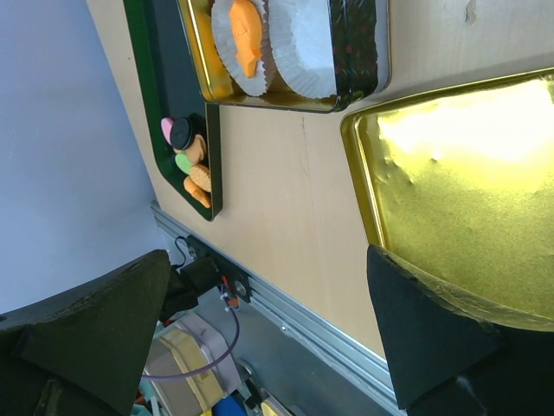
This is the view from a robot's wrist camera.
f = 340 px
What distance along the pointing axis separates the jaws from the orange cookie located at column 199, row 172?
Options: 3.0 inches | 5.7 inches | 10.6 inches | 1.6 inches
10.6 inches
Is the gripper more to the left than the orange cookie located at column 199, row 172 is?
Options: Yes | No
No
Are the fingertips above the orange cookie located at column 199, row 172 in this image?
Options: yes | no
no
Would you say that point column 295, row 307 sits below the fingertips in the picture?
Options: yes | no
yes
